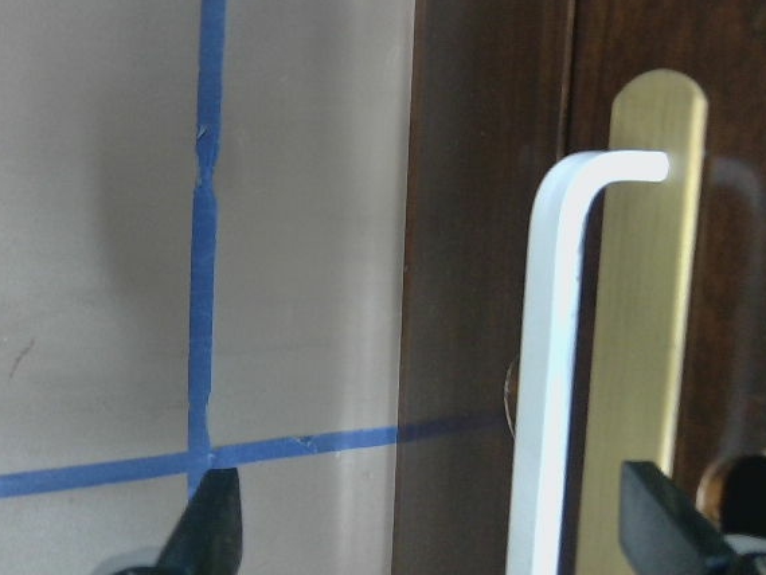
**Figure out the distance from the fingertips to the shut drawer at pixel [751, 198]. [mm]**
about 105 mm

